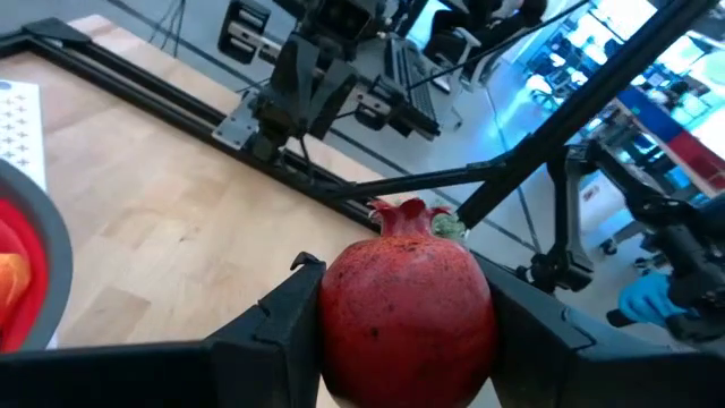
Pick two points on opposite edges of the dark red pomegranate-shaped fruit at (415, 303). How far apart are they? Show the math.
Real span ~ 3.9 cm
Edges: (320, 310), (491, 299)
Span in the image = sqrt((491 - 320)**2 + (310 - 299)**2) = 171 px
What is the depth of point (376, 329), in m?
0.076
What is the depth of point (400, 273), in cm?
8.0
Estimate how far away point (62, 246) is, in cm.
19.0
